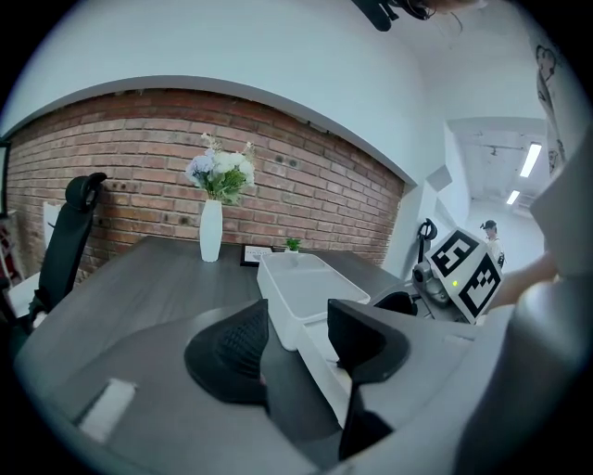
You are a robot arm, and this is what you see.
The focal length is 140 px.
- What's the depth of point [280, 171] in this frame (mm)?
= 630
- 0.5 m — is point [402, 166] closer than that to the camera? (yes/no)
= No.
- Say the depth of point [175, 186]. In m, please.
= 0.466
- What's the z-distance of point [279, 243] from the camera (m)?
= 0.735
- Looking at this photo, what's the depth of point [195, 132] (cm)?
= 43.3
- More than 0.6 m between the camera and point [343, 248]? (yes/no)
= Yes.
